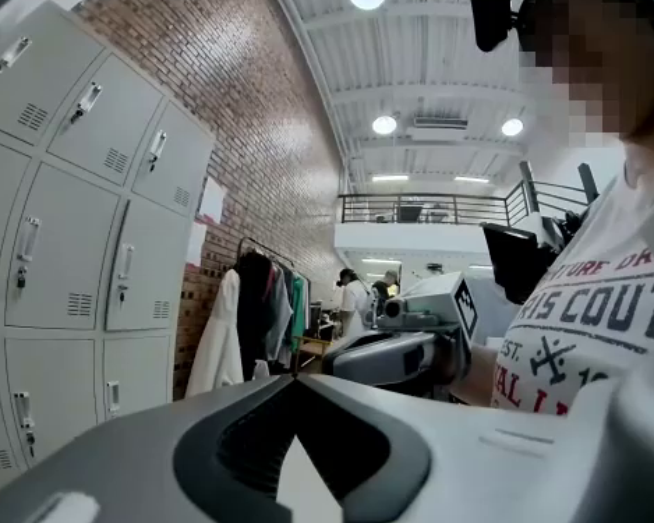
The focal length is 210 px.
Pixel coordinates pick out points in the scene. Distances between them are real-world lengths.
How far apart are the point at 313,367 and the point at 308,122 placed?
3.787 meters

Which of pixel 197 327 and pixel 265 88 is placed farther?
pixel 265 88

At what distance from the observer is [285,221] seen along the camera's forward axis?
2.589 metres

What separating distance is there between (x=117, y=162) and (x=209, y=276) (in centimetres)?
107.3

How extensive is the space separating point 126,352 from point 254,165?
1.916 m

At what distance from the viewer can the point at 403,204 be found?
5204 mm

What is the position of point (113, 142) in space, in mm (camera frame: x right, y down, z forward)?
(-631, -392, 405)

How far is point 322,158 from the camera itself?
13.619 ft

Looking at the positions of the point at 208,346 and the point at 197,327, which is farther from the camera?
the point at 197,327

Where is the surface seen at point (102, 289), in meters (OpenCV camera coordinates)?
(-0.647, 0.070, 0.401)

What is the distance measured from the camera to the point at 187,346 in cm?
114.7

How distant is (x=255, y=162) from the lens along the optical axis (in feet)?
6.290

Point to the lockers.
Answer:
(25, 260)

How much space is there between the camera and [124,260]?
0.474 metres

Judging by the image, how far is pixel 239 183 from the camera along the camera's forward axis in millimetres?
1690

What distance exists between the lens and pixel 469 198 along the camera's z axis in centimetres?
487.2

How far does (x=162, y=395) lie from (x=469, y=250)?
5.394 m

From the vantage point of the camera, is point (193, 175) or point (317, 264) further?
point (317, 264)
